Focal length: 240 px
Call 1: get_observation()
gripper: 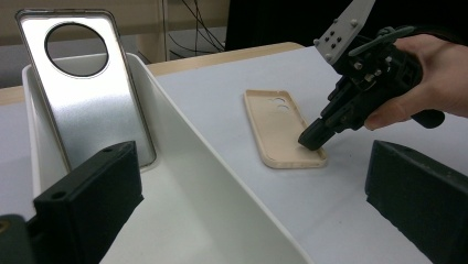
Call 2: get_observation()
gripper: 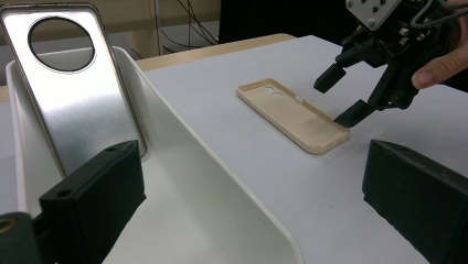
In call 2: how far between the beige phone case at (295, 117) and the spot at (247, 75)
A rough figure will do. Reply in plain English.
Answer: About 14 centimetres.
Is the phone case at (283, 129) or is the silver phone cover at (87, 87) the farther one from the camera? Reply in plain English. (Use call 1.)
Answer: The phone case is the farther one.
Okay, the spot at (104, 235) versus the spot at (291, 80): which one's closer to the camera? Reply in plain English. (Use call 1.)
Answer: That would be the spot at (104, 235).
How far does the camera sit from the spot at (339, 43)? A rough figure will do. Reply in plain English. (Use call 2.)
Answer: Its depth is about 117 centimetres.
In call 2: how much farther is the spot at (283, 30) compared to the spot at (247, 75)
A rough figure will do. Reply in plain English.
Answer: About 93 centimetres.
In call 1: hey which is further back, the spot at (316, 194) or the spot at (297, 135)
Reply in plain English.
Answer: It's the spot at (297, 135).
